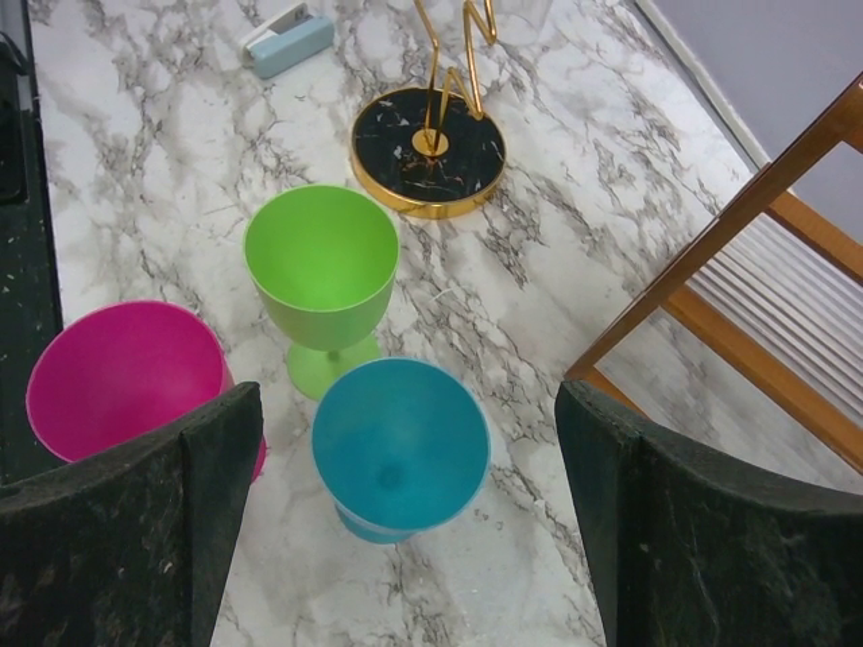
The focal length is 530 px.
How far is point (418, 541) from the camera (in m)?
0.39
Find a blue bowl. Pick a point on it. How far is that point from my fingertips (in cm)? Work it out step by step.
Where the fingertips would meet: pixel (409, 391), depth ≈ 14.9 cm
Blue bowl: pixel (399, 432), depth ≈ 31.8 cm
Ahead = object depth - fingertip depth = 31.8 - 14.9 = 16.9 cm
Right of the fingertips ≈ -1.4 cm
Down from the fingertips ≈ 4.5 cm
Total distance = √(ahead² + right² + down²) = √(16.9² + (-1.4)² + 4.5²) = 17.5 cm
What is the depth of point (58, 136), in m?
0.49
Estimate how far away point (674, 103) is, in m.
0.63
